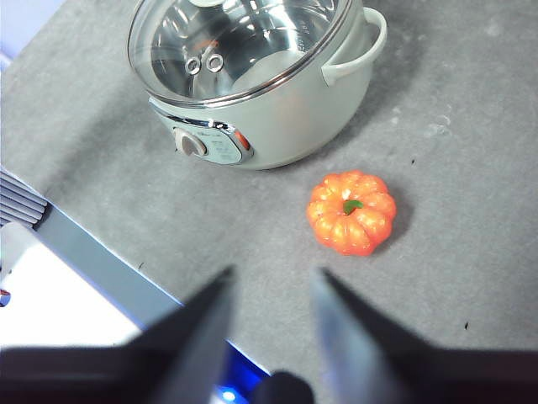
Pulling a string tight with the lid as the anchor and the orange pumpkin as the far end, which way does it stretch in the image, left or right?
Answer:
right
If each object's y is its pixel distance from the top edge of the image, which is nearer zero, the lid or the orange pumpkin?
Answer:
the lid
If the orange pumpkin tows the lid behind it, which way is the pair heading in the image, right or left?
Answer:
right
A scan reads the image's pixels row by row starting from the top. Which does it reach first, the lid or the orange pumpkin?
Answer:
the lid
